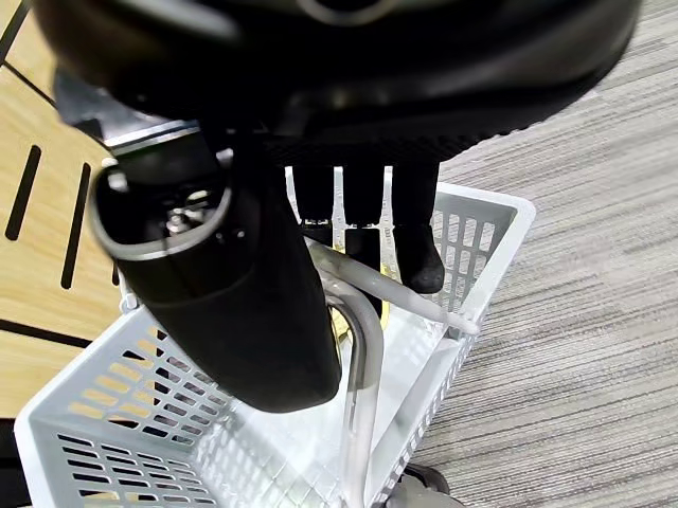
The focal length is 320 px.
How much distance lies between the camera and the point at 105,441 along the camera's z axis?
0.904 ft

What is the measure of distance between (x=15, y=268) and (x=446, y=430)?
0.709 m

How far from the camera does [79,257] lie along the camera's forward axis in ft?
1.863

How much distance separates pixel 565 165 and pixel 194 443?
2.795ft

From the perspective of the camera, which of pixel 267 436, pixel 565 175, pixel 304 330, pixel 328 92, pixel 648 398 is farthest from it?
pixel 565 175

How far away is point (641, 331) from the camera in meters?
0.524

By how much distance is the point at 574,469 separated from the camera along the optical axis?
18.57 inches

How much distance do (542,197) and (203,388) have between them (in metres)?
0.730

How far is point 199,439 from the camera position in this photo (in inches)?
13.55

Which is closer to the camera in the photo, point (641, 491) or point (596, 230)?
point (641, 491)

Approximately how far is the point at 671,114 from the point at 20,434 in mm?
1164

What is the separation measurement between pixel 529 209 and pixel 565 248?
47.8cm

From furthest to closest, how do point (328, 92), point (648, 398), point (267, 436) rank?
point (648, 398)
point (267, 436)
point (328, 92)

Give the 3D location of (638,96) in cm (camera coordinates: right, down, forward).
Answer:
(69.6, -38.9, 73.0)

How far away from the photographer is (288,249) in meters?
0.065

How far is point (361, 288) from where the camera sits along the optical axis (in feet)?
0.354

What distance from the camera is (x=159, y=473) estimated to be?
28.3cm

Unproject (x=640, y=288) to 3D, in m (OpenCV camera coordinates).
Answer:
(0.526, 0.042, 0.553)

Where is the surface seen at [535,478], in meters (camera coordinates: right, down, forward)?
(0.297, 0.323, 0.479)

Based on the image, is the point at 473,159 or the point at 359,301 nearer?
the point at 359,301

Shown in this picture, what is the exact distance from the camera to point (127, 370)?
0.915ft

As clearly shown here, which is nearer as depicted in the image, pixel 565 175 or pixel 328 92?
pixel 328 92

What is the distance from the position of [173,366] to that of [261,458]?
0.423ft
